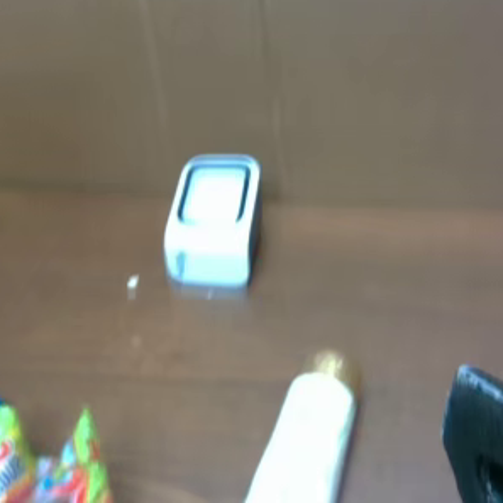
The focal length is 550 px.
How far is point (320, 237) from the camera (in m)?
0.614
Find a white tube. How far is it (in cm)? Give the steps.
Position in the image: (300, 469)
Edge pixels: (276, 421), (346, 450)
Span in pixels = sqrt((346 - 276)**2 + (450 - 421)**2) = 76 px
Actual span ~ 5.1 cm
Depth = focal length * actual span / span in pixels = 550 * 5.1 / 76 = 36.9 cm
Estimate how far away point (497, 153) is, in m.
0.563
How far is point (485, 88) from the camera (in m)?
0.534
